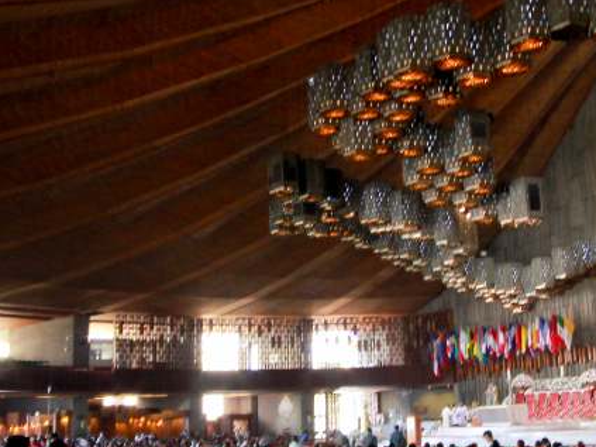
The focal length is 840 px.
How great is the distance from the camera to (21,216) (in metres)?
19.9

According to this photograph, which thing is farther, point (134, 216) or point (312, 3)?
point (134, 216)

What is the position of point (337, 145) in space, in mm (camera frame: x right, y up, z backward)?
(677, 1225, -13507)

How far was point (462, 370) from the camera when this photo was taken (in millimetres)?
28598

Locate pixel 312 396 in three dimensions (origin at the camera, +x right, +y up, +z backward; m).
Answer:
(0.67, -6.99, -33.78)

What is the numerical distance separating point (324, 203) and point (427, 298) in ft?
51.3

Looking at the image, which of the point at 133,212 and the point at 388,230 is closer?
the point at 388,230

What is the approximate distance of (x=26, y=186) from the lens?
57.8ft

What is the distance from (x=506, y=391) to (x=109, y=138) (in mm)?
16056

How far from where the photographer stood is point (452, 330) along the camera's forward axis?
30169mm

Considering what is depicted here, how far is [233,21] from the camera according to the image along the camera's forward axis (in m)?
12.7

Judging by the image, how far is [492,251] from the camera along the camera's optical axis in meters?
28.6

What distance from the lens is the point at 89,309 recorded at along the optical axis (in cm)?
2925

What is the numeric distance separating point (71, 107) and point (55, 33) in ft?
7.22

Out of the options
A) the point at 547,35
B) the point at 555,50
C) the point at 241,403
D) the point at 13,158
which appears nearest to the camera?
the point at 547,35

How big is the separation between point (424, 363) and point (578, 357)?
28.0 ft

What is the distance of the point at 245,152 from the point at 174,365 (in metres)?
14.4

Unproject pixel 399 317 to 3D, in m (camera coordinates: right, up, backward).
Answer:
(3.97, -3.66, -31.97)

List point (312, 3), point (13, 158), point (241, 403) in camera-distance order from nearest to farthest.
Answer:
point (312, 3), point (13, 158), point (241, 403)

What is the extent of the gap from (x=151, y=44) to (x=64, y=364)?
19081mm

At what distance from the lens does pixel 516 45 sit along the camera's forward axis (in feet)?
34.4

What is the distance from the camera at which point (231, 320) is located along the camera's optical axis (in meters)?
32.0

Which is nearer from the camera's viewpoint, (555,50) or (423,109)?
(423,109)
